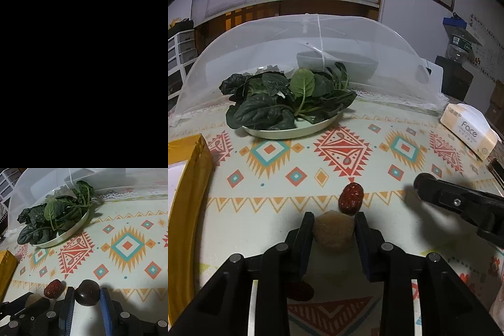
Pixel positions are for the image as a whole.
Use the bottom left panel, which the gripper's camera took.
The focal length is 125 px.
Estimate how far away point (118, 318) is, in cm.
7.5
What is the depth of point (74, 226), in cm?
23.5
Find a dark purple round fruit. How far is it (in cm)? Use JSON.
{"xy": [88, 295], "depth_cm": 11.5}
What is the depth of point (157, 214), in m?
0.19
